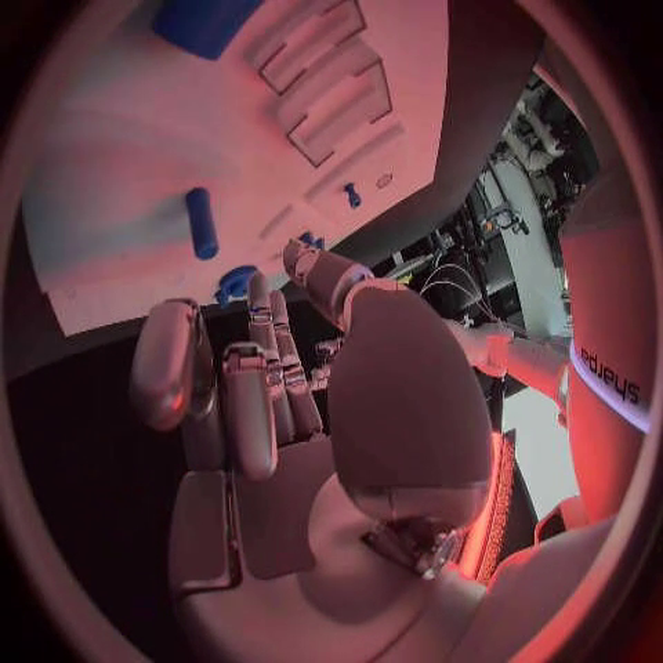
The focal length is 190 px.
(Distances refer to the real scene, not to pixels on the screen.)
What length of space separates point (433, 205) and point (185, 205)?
0.460m

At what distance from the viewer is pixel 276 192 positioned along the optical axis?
148 millimetres

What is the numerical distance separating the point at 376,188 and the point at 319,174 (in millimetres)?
91

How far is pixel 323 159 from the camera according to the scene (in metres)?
0.115

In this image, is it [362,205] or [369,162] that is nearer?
[369,162]

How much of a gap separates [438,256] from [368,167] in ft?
4.476

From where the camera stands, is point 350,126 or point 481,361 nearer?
point 350,126

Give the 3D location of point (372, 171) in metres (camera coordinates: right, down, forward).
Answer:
(0.050, -0.139, 0.171)

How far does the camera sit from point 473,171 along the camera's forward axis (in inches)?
9.94

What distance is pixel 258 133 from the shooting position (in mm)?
90

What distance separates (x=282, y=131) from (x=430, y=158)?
0.204 metres

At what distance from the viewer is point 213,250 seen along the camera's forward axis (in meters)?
0.097

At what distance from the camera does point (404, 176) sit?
0.204 m

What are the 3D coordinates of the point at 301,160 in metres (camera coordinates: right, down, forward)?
(-0.020, -0.112, 0.128)

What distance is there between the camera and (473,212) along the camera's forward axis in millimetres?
492

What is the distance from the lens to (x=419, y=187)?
0.250 meters

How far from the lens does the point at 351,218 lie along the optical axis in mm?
260

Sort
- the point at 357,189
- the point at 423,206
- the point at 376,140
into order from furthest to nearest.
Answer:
1. the point at 423,206
2. the point at 357,189
3. the point at 376,140

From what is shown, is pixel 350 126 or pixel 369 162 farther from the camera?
pixel 369 162

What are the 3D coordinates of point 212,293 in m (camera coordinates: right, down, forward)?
(-0.178, -0.046, 0.254)

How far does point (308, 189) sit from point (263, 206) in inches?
1.85

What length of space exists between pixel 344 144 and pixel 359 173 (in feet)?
0.144

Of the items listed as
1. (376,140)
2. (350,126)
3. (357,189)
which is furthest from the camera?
(357,189)
